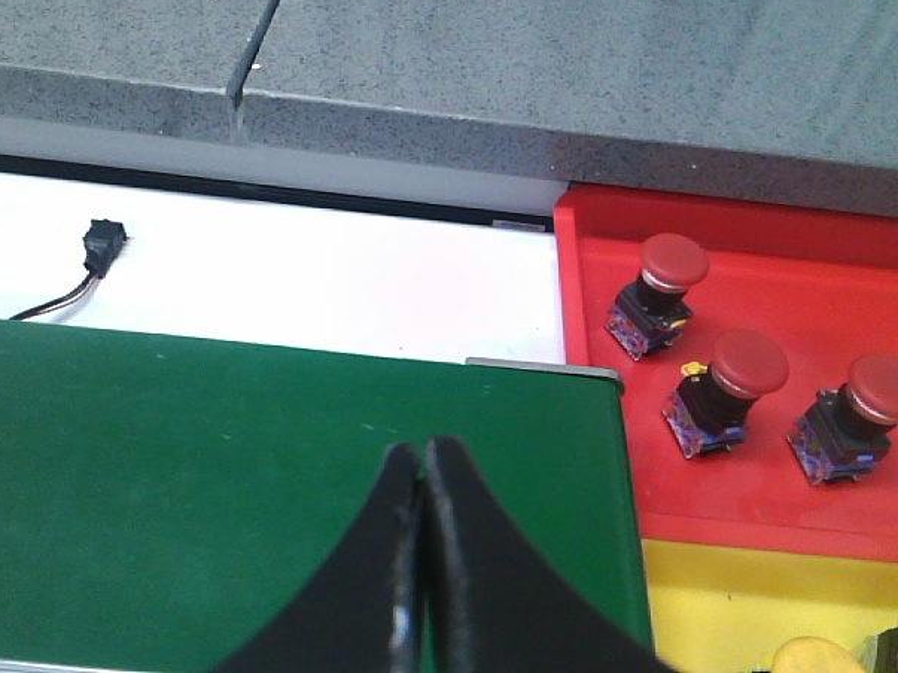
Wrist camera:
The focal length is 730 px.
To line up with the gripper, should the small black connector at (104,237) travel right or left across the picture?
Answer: Right
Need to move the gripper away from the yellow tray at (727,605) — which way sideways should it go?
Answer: Left
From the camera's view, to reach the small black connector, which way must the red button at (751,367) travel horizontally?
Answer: Left
